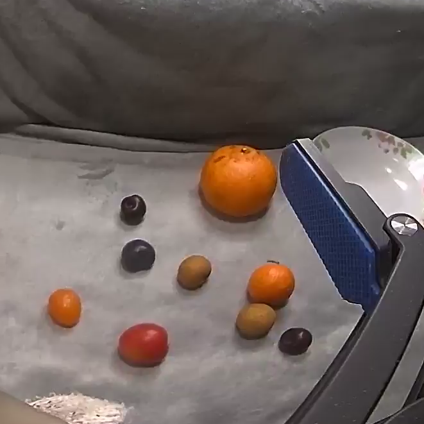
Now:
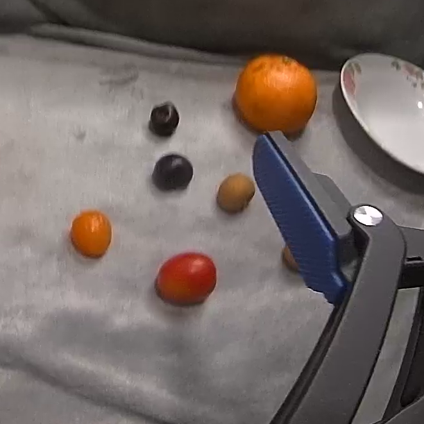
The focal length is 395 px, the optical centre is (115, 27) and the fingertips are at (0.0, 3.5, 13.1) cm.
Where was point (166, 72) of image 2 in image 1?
[140, 164]
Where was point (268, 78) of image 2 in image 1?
[227, 168]
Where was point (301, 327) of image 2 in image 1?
[249, 386]
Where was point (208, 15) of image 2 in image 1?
[176, 111]
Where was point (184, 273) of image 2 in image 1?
[139, 341]
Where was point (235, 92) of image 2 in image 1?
[200, 180]
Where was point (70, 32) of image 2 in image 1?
[53, 131]
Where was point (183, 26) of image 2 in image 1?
[155, 121]
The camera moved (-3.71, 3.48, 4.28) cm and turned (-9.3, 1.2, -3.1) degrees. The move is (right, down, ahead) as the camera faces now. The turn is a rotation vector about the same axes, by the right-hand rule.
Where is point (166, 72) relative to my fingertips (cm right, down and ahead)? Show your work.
Match in image 1: (140, 164)
Lens distortion: small
Without the rotation = (140, 164) rotated by (9.3, -1.2, 3.1) degrees = (125, 96)
Parallax in x = 125 - 166 = -41 px
Pixels from centre = 125 - 115 = 10 px
Depth = (focal length * move right - pixels from centre * move ahead) / parallax = (395 * (-3.71) - 10 * 4.28) / (-41) = (-1465.45 - 42.8) / (-41) = -1508.25 / (-41) = 36.8 cm
Right of the camera = (x - centre x) * depth / focal length = (166 - 115) * 36.8 / 395 = 4.8 cm
Down from the camera = (y - centre y) * depth / focal length = (72 - 27) * 36.8 / 395 = 4.2 cm
Offset = (right, down, depth) - fingertips = (4.8, 4.2, 36.8) - (0.0, 3.5, 13.1) = (4.8, 0.7, 23.7) cm
Between the fingers? no
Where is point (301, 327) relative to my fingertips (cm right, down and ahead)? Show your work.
Match in image 1: (249, 386)
Lens distortion: too large to triangulate
Depth by eye ~ 16.5 cm
Right of the camera ~ 11.1 cm
Down from the camera ~ 17.9 cm
Offset = (right, down, depth) - fingertips = (11.1, 17.9, 16.5) - (0.0, 3.5, 13.1) = (11.1, 14.4, 3.4) cm
Between the fingers? no
